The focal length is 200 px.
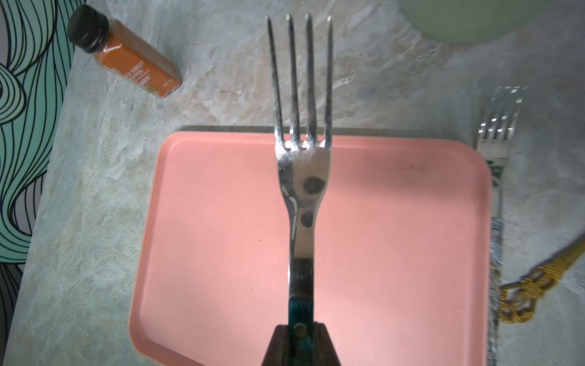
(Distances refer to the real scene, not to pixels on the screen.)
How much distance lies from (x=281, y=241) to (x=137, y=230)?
0.704ft

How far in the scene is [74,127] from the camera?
1.036 ft

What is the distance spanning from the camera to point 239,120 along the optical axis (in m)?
0.235

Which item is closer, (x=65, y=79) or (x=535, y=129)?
(x=535, y=129)

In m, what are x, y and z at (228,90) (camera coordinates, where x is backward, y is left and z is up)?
(-0.239, 0.079, 0.099)

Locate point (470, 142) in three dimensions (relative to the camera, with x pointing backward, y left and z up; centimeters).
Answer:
(-17.7, -15.0, 3.1)

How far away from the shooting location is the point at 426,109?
185 mm

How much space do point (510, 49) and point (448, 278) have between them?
0.612 ft

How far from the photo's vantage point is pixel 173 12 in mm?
257

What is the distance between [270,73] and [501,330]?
1.027 feet

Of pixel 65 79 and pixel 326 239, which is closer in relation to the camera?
pixel 326 239

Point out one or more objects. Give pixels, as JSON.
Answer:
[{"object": "fork", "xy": [302, 177]}]

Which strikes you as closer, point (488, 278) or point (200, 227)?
point (488, 278)

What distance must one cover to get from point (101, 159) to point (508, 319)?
1.661ft

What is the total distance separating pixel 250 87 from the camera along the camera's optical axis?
23.1 cm

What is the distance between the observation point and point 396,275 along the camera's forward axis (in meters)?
0.195

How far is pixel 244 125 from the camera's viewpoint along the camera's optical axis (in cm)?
23.4

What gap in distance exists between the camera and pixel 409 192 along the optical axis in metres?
0.189
